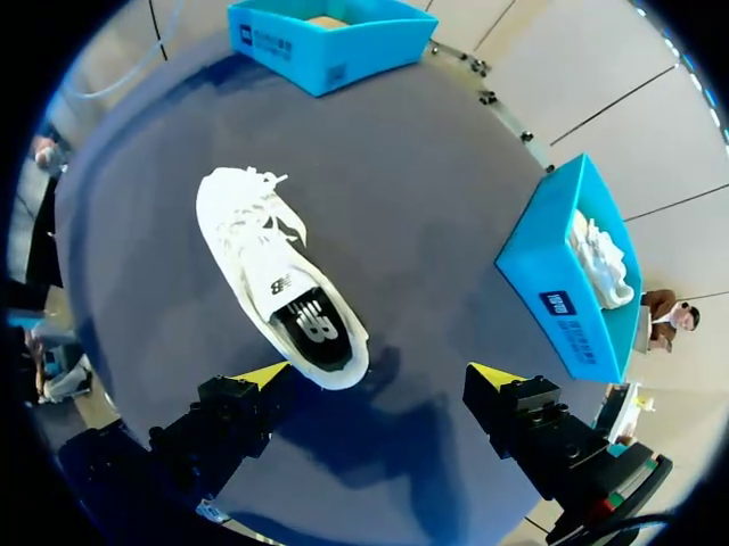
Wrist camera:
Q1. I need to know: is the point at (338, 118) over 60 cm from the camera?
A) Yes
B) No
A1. B)

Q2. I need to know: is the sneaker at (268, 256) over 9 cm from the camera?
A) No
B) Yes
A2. B)

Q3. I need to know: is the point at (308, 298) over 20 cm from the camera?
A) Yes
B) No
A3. A)

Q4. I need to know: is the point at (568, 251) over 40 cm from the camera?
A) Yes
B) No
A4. B)

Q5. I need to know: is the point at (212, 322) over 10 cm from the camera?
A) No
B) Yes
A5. B)

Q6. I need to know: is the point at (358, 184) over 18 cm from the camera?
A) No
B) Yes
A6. B)

